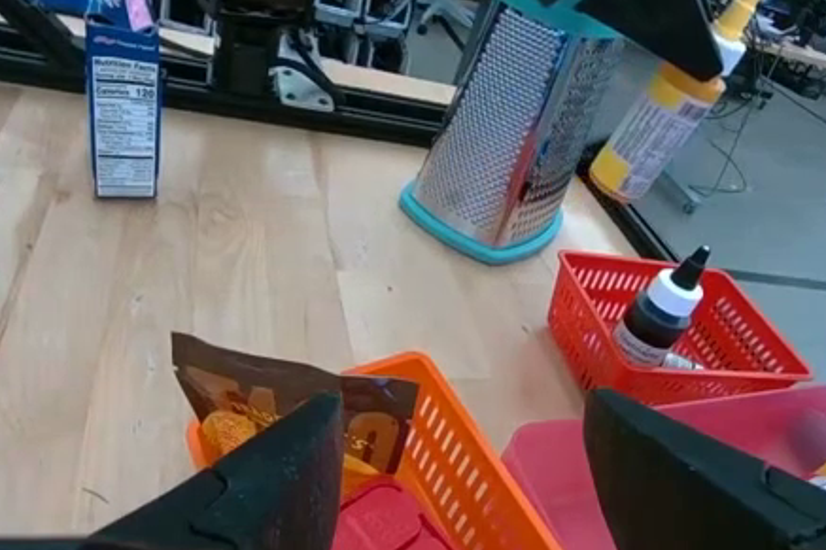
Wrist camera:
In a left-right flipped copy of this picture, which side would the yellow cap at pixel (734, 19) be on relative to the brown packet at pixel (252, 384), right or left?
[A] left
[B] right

[A]

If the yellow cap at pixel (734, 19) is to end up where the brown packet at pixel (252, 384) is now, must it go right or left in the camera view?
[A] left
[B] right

[A]

